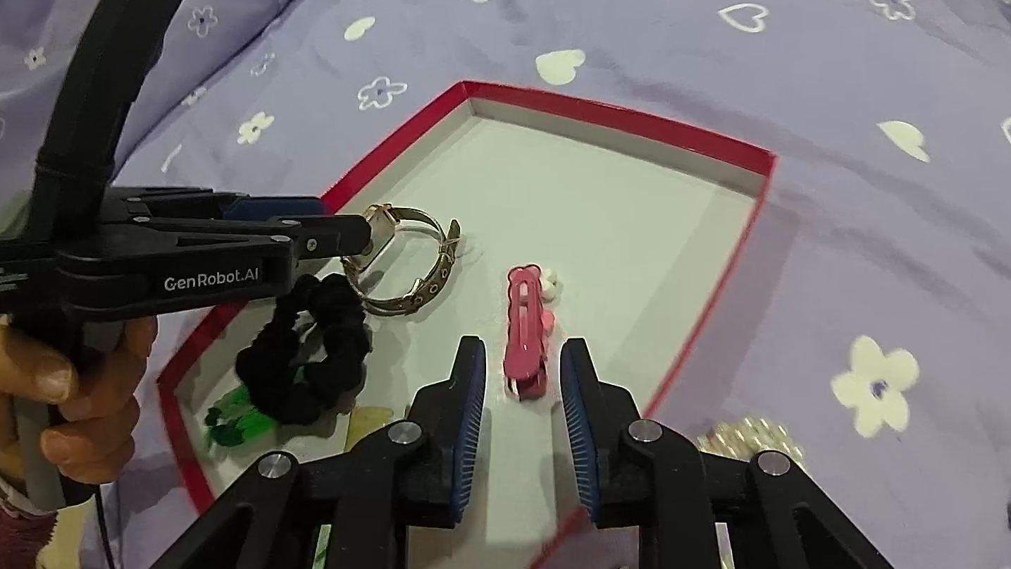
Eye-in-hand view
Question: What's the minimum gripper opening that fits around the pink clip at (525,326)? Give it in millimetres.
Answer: 18 millimetres.

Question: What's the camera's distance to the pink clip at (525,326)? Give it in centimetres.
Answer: 17.1 centimetres.

